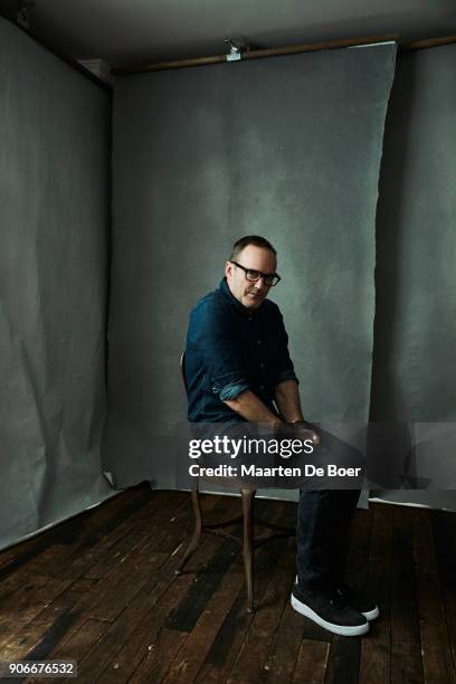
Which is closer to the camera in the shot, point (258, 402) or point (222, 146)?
point (258, 402)

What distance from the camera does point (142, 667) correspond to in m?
1.81

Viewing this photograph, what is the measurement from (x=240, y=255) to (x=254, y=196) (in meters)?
1.19

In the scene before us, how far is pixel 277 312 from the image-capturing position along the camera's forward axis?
2588 millimetres

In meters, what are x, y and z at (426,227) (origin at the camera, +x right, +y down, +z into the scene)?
(1.04, -0.60, 3.19)

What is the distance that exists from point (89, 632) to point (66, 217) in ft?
6.65

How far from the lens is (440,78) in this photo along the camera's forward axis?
3104 mm

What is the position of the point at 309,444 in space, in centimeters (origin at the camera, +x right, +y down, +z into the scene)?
(29, 37, 218)

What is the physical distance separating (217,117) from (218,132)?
3.1 inches

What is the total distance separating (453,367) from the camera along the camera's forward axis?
318 cm

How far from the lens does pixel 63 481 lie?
10.4ft

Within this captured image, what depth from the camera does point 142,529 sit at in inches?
115

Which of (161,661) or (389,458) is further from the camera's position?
(389,458)

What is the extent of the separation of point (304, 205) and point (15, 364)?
5.53 feet

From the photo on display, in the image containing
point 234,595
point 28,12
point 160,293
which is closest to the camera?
point 234,595

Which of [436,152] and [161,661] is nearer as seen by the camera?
[161,661]

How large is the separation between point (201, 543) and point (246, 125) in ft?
7.15

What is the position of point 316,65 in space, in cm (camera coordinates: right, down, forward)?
(47, -145, 320)

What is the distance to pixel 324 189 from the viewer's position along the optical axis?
10.6ft

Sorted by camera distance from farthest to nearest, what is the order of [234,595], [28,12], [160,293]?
1. [160,293]
2. [28,12]
3. [234,595]

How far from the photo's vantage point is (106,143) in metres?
3.58

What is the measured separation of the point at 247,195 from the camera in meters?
3.36

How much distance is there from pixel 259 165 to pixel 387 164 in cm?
68
